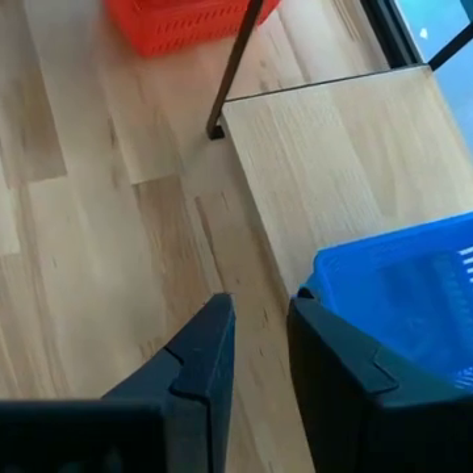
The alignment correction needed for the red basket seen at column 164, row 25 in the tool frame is 57 millimetres to the left and 95 millimetres up.
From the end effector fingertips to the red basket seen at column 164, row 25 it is 297 millimetres.
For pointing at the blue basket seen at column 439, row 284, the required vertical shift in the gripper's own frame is down.
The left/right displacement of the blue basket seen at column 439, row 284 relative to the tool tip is 156 millimetres to the right.
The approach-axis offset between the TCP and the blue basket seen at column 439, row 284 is 199 millimetres.
